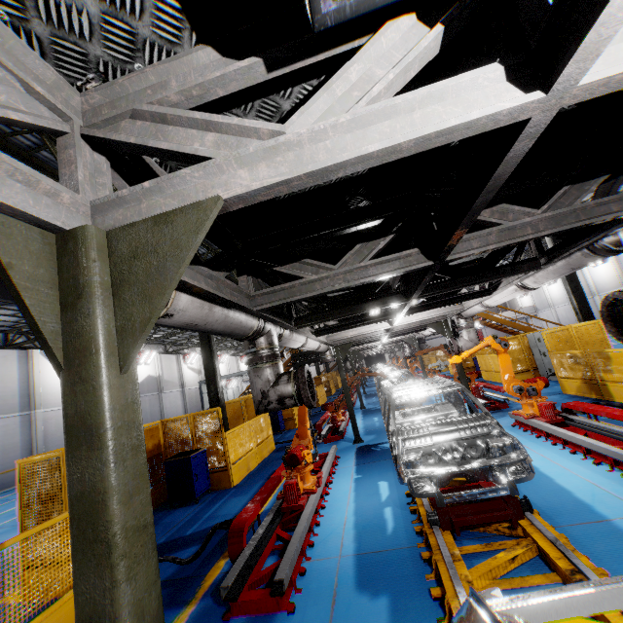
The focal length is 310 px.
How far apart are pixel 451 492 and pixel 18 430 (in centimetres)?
2404

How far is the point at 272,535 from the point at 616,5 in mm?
6229

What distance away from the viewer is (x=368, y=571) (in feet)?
13.2

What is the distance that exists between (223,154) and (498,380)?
62.6 feet

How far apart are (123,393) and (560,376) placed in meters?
14.0

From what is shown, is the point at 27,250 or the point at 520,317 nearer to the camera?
the point at 27,250

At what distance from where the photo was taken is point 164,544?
20.3 ft

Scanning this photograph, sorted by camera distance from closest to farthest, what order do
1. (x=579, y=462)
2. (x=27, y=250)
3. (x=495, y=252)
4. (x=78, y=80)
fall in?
(x=27, y=250), (x=78, y=80), (x=495, y=252), (x=579, y=462)

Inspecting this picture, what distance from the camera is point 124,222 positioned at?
143 centimetres

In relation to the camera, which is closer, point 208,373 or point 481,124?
point 481,124

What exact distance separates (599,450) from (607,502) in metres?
1.28

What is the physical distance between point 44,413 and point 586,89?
27.3 metres

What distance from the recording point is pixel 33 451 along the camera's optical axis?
1888 cm

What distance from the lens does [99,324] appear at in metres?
1.20

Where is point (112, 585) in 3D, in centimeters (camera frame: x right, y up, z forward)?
(-65, -90, 102)

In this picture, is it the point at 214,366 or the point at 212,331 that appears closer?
the point at 212,331

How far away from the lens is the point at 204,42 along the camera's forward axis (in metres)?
1.45

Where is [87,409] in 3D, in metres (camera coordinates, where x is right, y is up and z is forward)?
(-0.82, -0.36, 1.13)

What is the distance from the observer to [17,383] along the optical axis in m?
19.0

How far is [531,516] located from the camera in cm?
399

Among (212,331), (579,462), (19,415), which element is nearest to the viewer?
(212,331)

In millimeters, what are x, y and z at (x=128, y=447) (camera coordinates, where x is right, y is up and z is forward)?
(-691, -514, 1180)

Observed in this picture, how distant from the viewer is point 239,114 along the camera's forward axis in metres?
1.87
